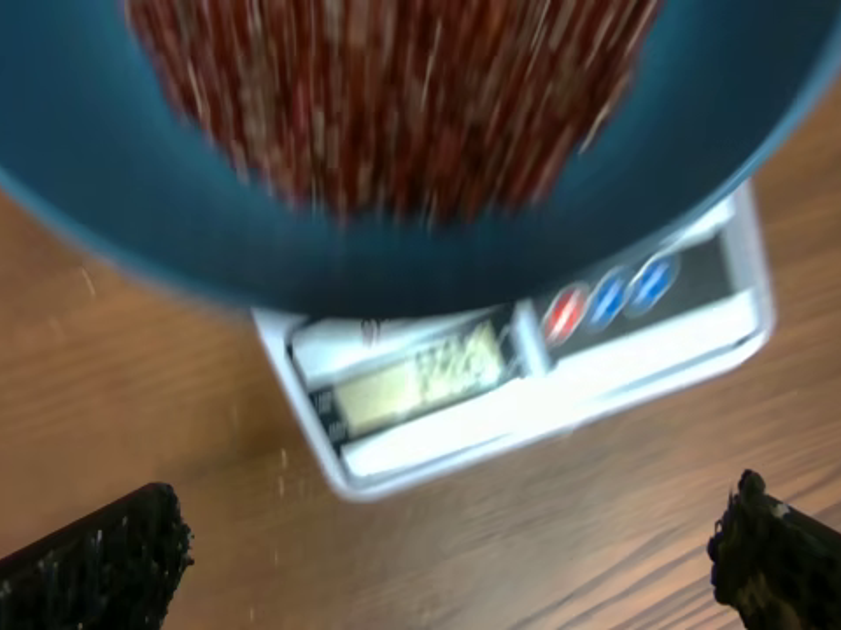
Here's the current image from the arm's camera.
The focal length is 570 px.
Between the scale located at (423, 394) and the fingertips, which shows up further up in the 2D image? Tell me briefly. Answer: The scale located at (423, 394) is further up in the 2D image.
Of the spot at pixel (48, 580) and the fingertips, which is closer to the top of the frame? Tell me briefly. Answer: The fingertips are nearer the top of the frame than the spot at pixel (48, 580).
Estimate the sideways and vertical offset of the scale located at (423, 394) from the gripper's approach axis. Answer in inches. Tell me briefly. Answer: Go 0.5 inches to the left and 1.2 inches down.
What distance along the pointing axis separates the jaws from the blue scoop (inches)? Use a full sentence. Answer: For the fingertips to be even with the blue scoop, the arm must advance 1.5 inches.
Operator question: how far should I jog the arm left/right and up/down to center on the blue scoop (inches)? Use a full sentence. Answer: The sideways and vertical offset from the gripper's axis to the blue scoop is 3.0 inches to the left and 2.6 inches up.
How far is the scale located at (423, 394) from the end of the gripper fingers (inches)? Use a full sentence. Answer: From the fingertips, the distance to the scale comes to 3.4 inches.
